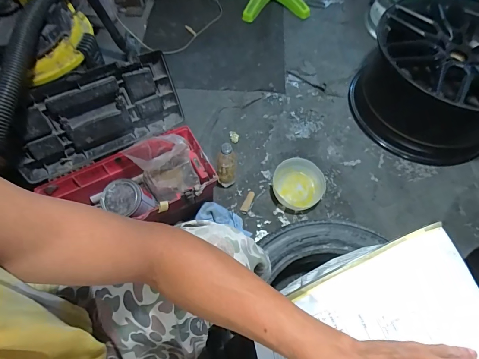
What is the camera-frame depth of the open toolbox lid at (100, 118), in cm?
77.8
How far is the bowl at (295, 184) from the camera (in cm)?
92.1
